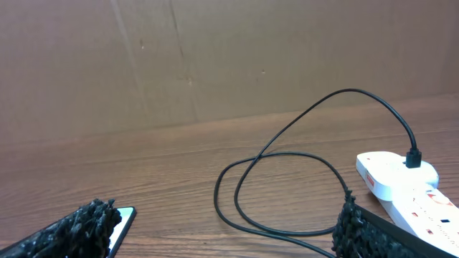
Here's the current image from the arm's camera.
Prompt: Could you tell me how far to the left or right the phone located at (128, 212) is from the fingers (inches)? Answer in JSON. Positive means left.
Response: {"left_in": 6.1}

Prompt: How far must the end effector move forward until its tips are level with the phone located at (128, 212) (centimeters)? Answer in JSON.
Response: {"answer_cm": 20.0}

